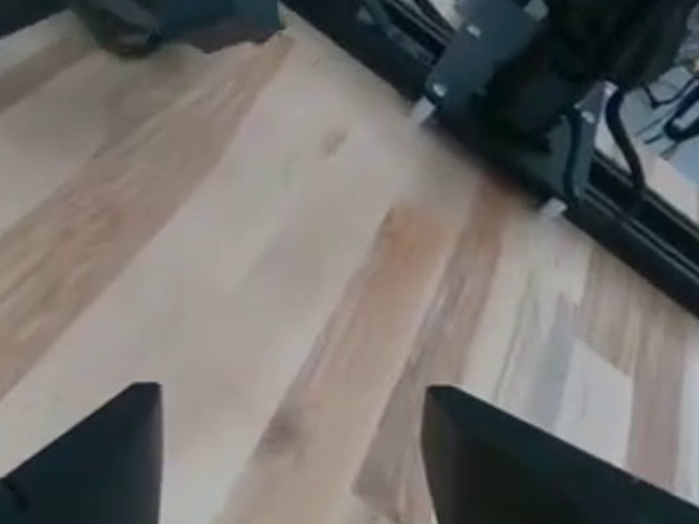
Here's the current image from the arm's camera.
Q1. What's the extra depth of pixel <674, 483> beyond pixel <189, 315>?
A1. About 115 mm.

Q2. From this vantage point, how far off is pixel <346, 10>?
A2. Roughly 505 mm.

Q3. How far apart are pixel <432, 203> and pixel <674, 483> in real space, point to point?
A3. Straight line: 200 mm.

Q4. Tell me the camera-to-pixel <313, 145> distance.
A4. Pixel <313, 145> sits about 437 mm away.

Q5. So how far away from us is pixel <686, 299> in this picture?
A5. Roughly 549 mm.

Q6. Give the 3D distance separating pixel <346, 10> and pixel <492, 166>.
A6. Just about 142 mm.

